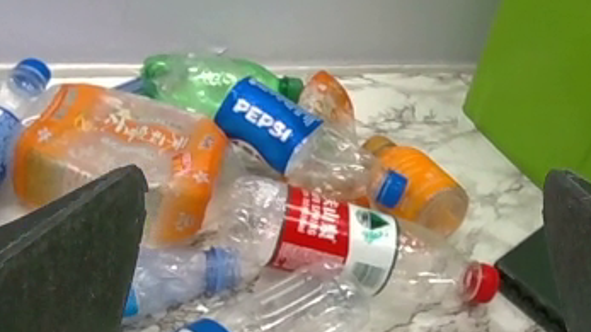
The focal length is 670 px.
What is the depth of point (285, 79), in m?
0.70
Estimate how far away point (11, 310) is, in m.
0.10
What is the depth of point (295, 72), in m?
0.81
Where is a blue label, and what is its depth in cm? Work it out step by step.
Pixel: (256, 116)
Edges: (229, 95), (298, 144)
Apparent size = √((298 − 229)² + (144 − 95)²) = 85 px
Actual size ≈ 7.3 cm
Depth = focal length × actual size / apparent size = 670 × 7.3 / 85 = 57.5 cm
